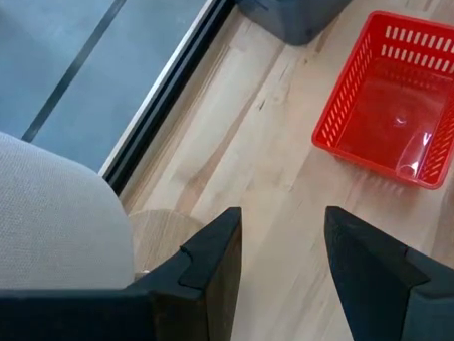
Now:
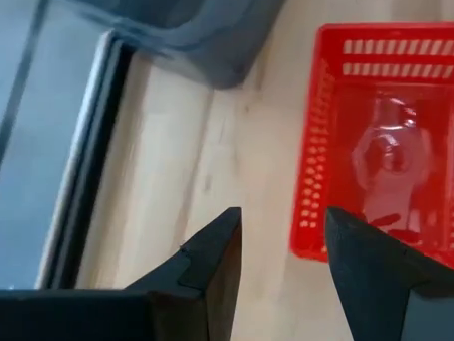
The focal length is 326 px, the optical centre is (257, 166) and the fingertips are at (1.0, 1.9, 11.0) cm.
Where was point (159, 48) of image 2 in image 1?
out of view
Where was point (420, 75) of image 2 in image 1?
[433, 67]
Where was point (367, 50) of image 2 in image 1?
[400, 37]
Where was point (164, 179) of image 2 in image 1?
[232, 93]
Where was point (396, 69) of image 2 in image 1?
[417, 58]
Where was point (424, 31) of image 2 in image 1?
[441, 30]
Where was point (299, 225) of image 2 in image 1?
[321, 131]
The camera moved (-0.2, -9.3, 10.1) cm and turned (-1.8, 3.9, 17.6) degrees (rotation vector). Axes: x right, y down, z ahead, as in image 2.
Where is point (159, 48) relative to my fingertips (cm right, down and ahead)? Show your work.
Same point in image 1: out of view, so can't triangulate
Depth by eye ≈ 23.0 cm
Right of the camera = (x − centre x) × depth / focal length = (159 − 257) × 23.0 / 326 = -6.9 cm
Down from the camera = (y − centre y) × depth / focal length = (48 − 166) × 23.0 / 326 = -8.3 cm
Offset = (right, down, depth) − fingertips = (-6.9, -8.3, 23.0) − (1.0, 1.9, 11.0) = (-7.9, -10.2, 12.0) cm
If I closed now, would that point be between the fingertips? no
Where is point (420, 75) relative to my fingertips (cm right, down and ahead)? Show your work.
Same point in image 1: (433, 67)
Lens distortion: small
Corrected for the turn = (433, 67) rotated by (1.8, -3.9, -17.6) degrees = (369, 14)
Parallax in y = 14 − 75 = -61 px
Pixels from centre = 14 − 166 = -152 px
Depth = (focal length × move down − pixels from centre × move ahead) / parallax = (326 × (-9.3) − (-152) × 10.1) / (-61) = (-3031.8 − (-1535.2)) / (-61) = -1496.6 / (-61) = 24.5 cm
Right of the camera = (x − centre x) × depth / focal length = (420 − 257) × 24.5 / 326 = 12.2 cm
Down from the camera = (y − centre y) × depth / focal length = (75 − 166) × 24.5 / 326 = -6.8 cm
Offset = (right, down, depth) − fingertips = (12.2, -6.8, 24.5) − (1.0, 1.9, 11.0) = (11.2, -8.7, 13.5) cm
If I closed now, would that point be between the fingertips? no
